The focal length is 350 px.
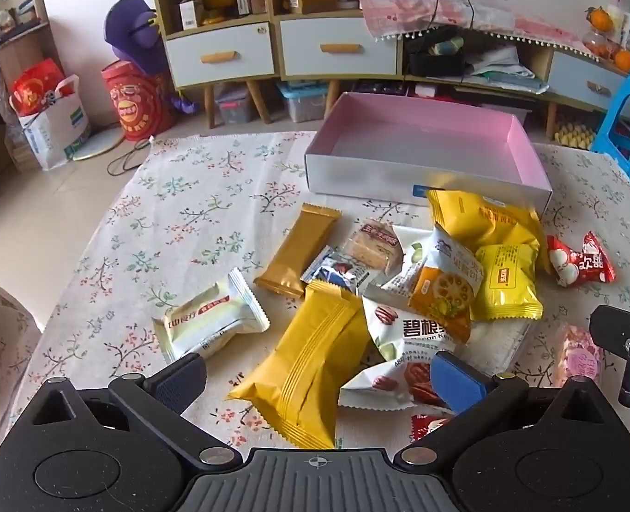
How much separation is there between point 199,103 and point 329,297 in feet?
3.801

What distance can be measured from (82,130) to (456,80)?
1555mm

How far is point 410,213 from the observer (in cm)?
32.6

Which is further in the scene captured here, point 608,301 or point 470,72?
point 470,72

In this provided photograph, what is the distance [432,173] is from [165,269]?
0.866ft

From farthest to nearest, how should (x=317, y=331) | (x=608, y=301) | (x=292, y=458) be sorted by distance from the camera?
(x=608, y=301)
(x=317, y=331)
(x=292, y=458)

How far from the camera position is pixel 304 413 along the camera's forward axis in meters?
0.175

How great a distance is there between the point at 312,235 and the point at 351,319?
10.8 cm

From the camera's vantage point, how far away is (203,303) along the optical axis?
0.257 m

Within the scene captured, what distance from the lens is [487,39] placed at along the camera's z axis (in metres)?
0.870

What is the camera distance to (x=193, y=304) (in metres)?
0.255

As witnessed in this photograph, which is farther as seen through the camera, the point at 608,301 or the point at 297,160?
the point at 297,160

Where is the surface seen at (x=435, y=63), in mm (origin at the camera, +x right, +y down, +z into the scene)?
(368, -604, 905)

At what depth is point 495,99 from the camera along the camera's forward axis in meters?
0.975

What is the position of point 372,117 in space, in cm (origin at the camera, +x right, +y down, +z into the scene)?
(8.0, -19.6, 45.5)

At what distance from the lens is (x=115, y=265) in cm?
31.0

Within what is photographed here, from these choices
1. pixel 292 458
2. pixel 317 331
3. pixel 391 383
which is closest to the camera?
pixel 292 458

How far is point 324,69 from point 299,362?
3.357 ft

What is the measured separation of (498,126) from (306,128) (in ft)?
2.696

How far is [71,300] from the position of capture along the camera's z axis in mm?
284

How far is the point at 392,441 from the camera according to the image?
7.25 inches

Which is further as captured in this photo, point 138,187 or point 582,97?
point 582,97

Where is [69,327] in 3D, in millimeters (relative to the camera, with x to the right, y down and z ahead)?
(-233, 64, 262)
